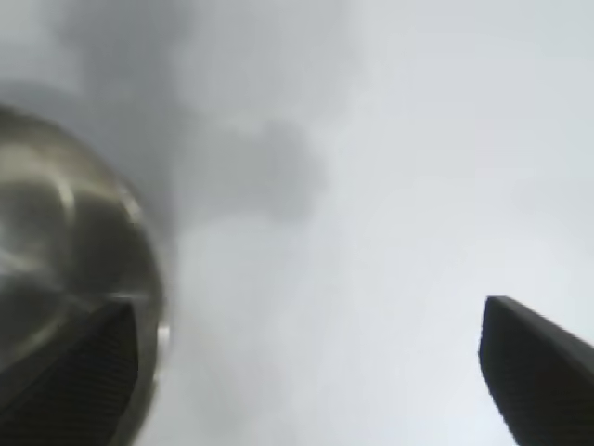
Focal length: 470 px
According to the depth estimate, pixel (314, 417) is 32.0 cm from the camera.
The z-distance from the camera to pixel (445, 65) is 31.3 cm.
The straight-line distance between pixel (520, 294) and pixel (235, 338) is 19.3 cm.
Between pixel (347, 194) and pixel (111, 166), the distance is 15.2 cm.
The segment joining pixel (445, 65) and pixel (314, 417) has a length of 24.8 cm.
